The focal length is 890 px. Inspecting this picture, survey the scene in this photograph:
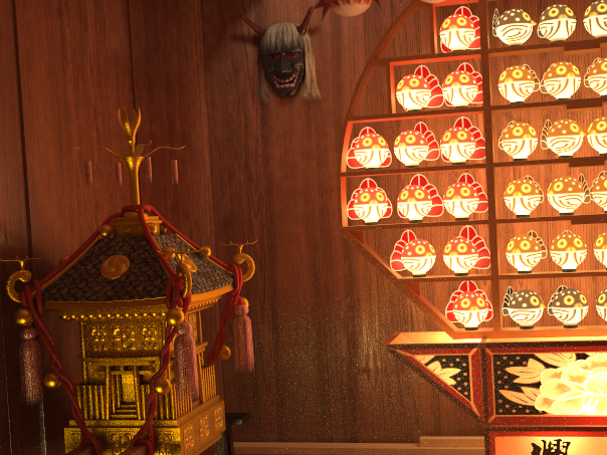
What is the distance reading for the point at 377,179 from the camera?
4.19 metres

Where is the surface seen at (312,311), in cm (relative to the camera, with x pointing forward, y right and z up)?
(429, 4, -41)

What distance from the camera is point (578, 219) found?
3.36 metres

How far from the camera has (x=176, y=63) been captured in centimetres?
406

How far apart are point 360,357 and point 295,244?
624 mm

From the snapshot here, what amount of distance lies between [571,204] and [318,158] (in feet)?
4.37

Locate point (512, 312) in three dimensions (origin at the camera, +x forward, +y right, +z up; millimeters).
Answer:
(3445, 819, -335)

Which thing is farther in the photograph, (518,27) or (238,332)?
(518,27)

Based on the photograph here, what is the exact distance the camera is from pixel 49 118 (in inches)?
118

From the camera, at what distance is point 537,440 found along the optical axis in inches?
130

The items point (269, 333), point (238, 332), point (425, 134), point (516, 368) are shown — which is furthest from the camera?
point (269, 333)

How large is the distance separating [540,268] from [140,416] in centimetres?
208

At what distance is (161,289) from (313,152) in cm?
181

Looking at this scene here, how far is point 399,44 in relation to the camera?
414 cm

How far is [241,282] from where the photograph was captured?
3030 millimetres

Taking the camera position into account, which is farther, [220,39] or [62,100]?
[220,39]

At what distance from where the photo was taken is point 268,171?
14.2 ft

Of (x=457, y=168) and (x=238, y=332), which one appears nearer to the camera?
(x=238, y=332)

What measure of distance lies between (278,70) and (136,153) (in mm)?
1534

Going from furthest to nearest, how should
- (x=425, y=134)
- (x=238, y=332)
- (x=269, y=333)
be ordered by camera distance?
1. (x=269, y=333)
2. (x=425, y=134)
3. (x=238, y=332)

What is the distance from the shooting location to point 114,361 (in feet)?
8.93

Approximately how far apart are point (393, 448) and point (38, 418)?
1.82 metres

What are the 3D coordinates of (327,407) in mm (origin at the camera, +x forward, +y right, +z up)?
(4286, 115, -873)
